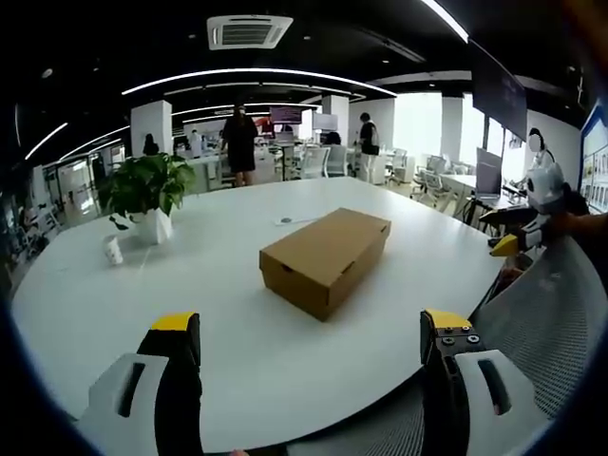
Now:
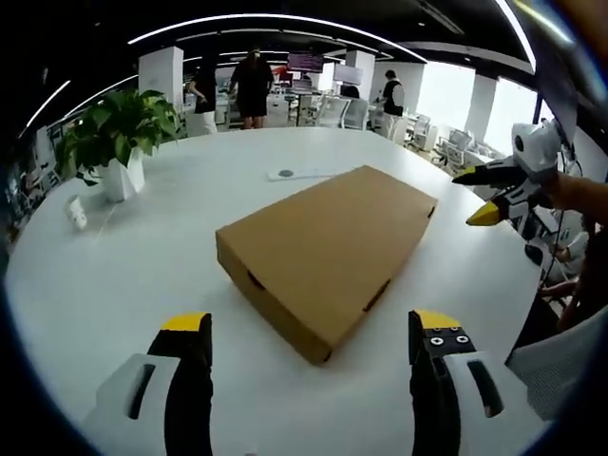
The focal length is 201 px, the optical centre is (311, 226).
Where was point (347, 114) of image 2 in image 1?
[328, 161]
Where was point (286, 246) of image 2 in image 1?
[298, 253]
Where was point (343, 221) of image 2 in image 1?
[327, 240]
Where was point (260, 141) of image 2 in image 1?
[257, 196]
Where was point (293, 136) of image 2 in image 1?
[284, 189]
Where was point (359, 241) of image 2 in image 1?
[336, 247]
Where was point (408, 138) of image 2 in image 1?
[389, 173]
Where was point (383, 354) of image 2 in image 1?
[365, 315]
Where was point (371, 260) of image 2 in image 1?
[344, 255]
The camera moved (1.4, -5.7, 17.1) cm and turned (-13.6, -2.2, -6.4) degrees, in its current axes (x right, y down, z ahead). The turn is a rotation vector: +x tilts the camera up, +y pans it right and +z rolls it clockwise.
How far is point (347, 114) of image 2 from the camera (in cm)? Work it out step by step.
Same point in image 1: (328, 161)
Lens distortion: too large to triangulate
Depth ≈ 274.2 cm
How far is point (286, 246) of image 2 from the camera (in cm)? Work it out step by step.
Same point in image 1: (298, 253)
Lens distortion: small
Without the rotation = (298, 253) rotated by (13.6, 2.2, 6.4) degrees = (306, 204)
Parallax in y = 204 - 246 = -42 px
Pixels from centre = 204 - 226 = -22 px
Depth = (focal length * move down - pixels from centre * move ahead) / parallax = (201 * (-5.7) - (-22) * 17.1) / (-42) = (-1145.7 - (-376.2)) / (-42) = -769.5 / (-42) = 18.3 cm
